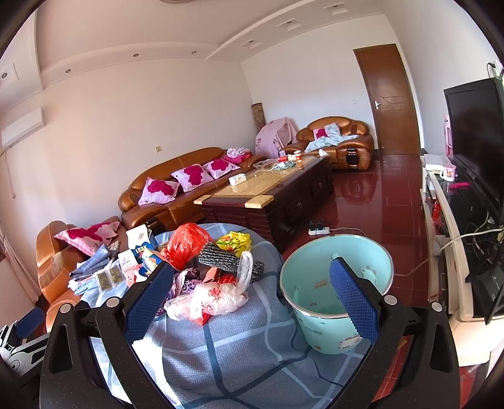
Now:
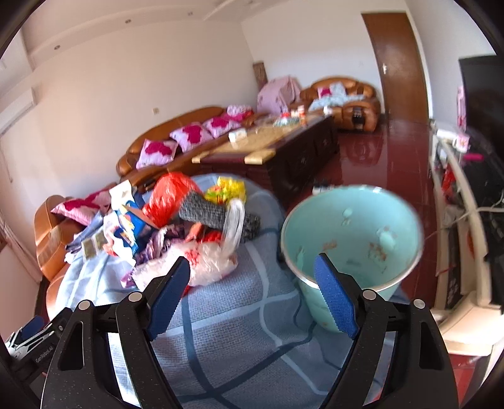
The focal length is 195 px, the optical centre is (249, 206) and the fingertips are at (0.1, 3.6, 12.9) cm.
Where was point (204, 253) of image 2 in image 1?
[224, 291]
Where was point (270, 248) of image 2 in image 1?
[272, 287]
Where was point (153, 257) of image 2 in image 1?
[176, 294]
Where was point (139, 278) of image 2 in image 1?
[170, 309]
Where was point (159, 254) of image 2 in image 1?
[180, 291]
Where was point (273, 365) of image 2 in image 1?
[275, 375]
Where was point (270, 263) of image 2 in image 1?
[272, 298]
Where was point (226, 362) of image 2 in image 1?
[240, 372]
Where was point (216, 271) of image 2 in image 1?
[233, 304]
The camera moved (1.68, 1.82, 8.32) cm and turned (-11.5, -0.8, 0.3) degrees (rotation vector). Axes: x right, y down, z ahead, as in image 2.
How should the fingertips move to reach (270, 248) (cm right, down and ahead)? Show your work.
In image 1: (272, 287)
Lens distortion: small
With the camera's turn undone = (272, 287) rotated by (11.5, 0.8, -0.3) degrees = (274, 244)
Parallax in x = 274 - 270 = 4 px, too small to triangulate
Estimated depth ≈ 25.9 cm
Right of the camera = (x - centre x) * depth / focal length = (270 - 249) * 25.9 / 195 = 2.8 cm
Down from the camera = (y - centre y) * depth / focal length = (248 - 206) * 25.9 / 195 = 5.6 cm
From the fingertips = (right, down, depth) - fingertips = (2.8, 5.6, 25.9) - (0.1, 3.6, 12.9) = (2.7, 2.0, 13.0) cm
Would the fingertips close on that exact spot? no
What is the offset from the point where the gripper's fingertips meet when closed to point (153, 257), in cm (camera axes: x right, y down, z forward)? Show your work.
In image 1: (176, 294)
Lens distortion: significant, but it mostly cancels in the depth
With the camera's turn undone = (176, 294) rotated by (11.5, 0.8, -0.3) degrees = (184, 250)
Parallax in x = 184 - 153 = 31 px
Pixels from centre = 184 - 249 = -65 px
Depth = (focal length * move right - pixels from centre * move ahead) / parallax = (195 * 1.68 - (-65) * 8.32) / 31 = (327.6 - (-540.8)) / 31 = 868.4 / 31 = 28.0 cm
Right of the camera ≈ -15.5 cm
Down from the camera ≈ 8.3 cm
From the fingertips = (right, down, depth) - fingertips = (-15.5, 8.3, 28.0) - (0.1, 3.6, 12.9) = (-15.6, 4.7, 15.1) cm
Would the fingertips close on that exact spot? no
